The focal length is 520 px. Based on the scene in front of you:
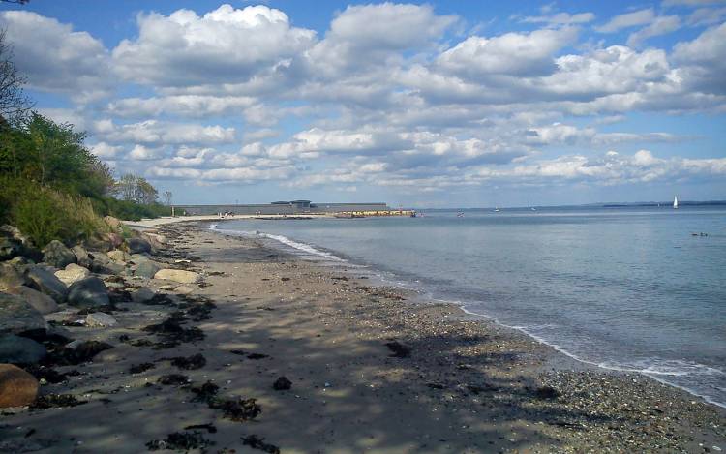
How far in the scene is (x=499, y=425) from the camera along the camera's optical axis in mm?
8125

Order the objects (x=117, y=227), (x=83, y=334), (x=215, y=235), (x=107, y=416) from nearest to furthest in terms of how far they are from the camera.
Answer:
(x=107, y=416), (x=83, y=334), (x=117, y=227), (x=215, y=235)

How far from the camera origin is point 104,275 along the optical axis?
68.5 ft

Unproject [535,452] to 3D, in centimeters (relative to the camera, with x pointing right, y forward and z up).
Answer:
(239, 722, -312)

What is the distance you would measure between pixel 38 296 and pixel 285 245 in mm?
40221

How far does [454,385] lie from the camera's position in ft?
33.1

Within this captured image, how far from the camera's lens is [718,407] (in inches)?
377

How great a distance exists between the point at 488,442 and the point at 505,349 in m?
5.97

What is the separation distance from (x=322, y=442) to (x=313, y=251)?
132ft

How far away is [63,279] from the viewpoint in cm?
1803

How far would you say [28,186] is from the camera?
1023 inches

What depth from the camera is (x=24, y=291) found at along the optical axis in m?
13.2

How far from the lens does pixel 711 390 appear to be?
34.7 feet

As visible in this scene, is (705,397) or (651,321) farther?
(651,321)

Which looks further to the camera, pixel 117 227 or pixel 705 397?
pixel 117 227

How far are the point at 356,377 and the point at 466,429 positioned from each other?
2903 mm

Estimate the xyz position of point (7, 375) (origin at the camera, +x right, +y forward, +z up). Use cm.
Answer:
(-505, 741, -210)

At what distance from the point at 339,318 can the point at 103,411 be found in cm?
931

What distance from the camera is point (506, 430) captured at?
26.1 ft

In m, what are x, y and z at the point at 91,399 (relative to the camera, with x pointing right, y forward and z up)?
(-4.10, 7.88, -2.60)

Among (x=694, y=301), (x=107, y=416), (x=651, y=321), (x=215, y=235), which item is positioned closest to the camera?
(x=107, y=416)

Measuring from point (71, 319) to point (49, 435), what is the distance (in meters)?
6.93
